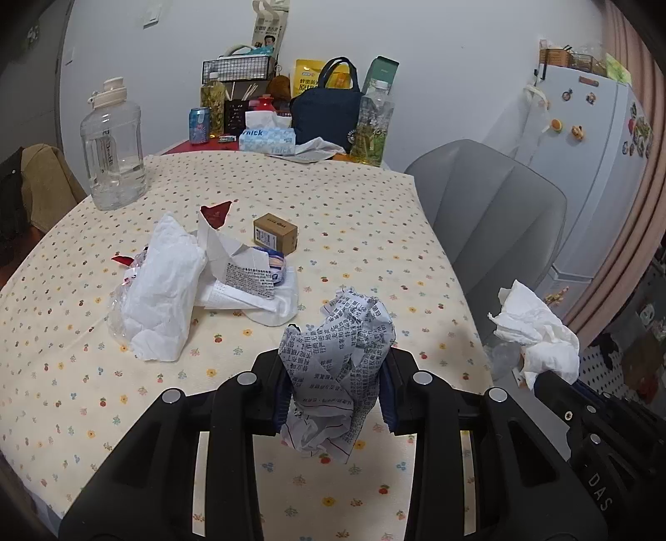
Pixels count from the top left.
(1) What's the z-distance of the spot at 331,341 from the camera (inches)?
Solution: 3.4 inches
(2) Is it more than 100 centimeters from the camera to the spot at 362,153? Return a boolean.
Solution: false
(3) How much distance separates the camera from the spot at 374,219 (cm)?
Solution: 39.3 centimeters
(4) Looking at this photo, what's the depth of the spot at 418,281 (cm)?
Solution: 29.4 centimeters
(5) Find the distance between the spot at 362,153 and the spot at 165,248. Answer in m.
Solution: 0.567 meters
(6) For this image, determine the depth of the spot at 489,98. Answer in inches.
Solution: 31.4 inches
